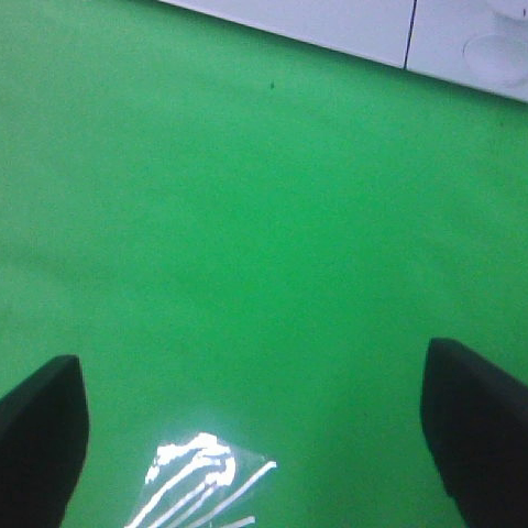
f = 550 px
Hand placement for shoving the round button near column 501, row 59 away from the gripper: left or right side of it, from the camera's view?
Answer: left
If you had to point to where the round button near column 501, row 59 isn't, would you point left or right of centre?
Answer: left
If this photo were printed on thin paper, held up to a light and viewed from the back, on which side would the microwave near column 525, row 50 be: right or left?
Answer: left
After spinning the image a half circle, would the microwave near column 525, row 50 lie right or left of centre?
Answer: left
